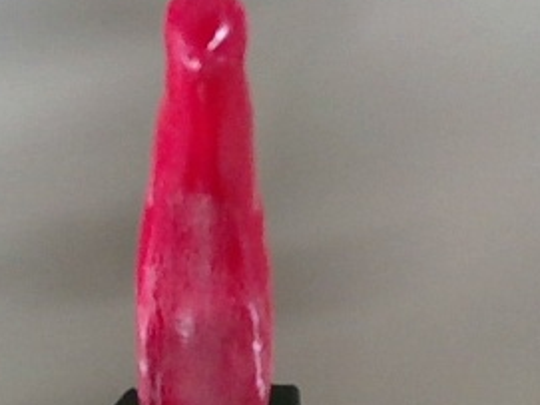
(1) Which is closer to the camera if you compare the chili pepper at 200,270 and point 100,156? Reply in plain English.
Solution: Between the chili pepper at 200,270 and point 100,156, the lens is nearest to the chili pepper at 200,270.
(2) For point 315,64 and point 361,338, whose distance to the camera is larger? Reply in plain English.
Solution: Seen from the camera, of point 315,64 and point 361,338 the further one is point 361,338.
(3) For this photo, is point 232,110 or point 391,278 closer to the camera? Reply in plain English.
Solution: In the comparison between point 232,110 and point 391,278, the closer to the camera is point 232,110.
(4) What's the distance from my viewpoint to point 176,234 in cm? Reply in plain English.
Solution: From the viewpoint of this photo, point 176,234 is 13.8 centimeters away.
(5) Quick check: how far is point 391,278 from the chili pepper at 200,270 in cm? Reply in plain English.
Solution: In the real scene, point 391,278 and the chili pepper at 200,270 are separated by 15.4 centimeters, point to point.
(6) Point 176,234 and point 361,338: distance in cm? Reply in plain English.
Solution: The Euclidean distance from point 176,234 to point 361,338 measures 16.2 centimeters.
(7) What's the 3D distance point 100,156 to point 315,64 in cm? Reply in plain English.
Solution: The distance separating point 100,156 and point 315,64 is roughly 7.6 centimeters.
